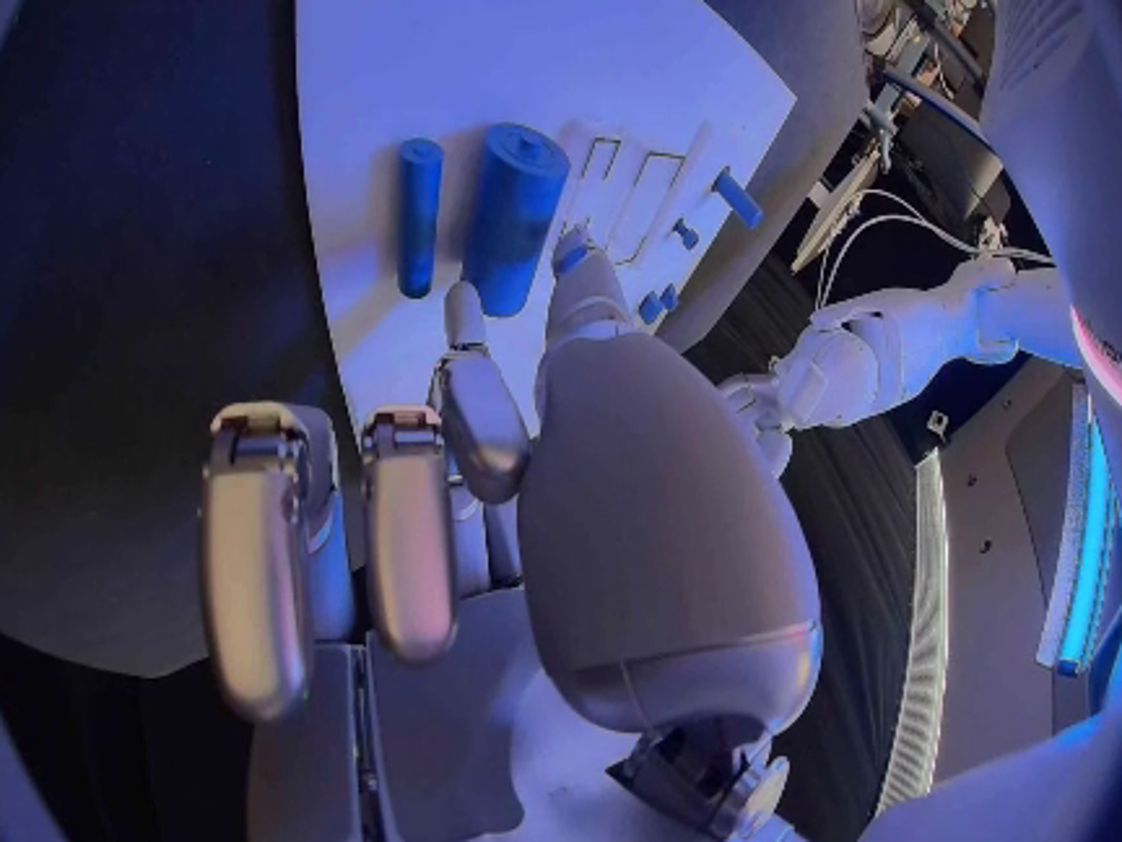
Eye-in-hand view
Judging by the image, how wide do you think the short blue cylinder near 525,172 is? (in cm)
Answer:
2.7 cm.
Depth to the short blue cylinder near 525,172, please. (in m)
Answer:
0.106 m.
